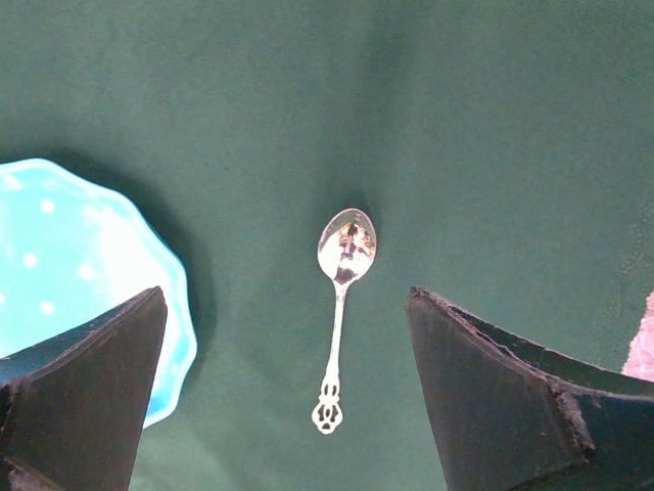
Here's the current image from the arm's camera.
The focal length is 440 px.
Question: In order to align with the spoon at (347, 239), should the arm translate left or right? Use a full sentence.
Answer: In this image, the spoon at (347, 239) sits on the gripper's right.

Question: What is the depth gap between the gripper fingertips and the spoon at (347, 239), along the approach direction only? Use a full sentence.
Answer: Measured along the approach axis, the fingertips are short of the spoon at (347, 239) by 0.079 metres.

